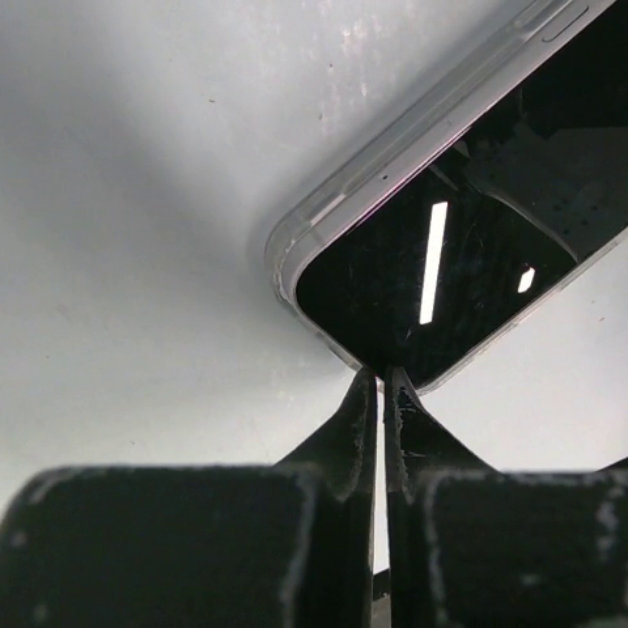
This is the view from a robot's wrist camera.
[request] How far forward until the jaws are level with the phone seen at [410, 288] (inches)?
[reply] It's 0.4 inches.
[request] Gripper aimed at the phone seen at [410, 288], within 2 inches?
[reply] yes
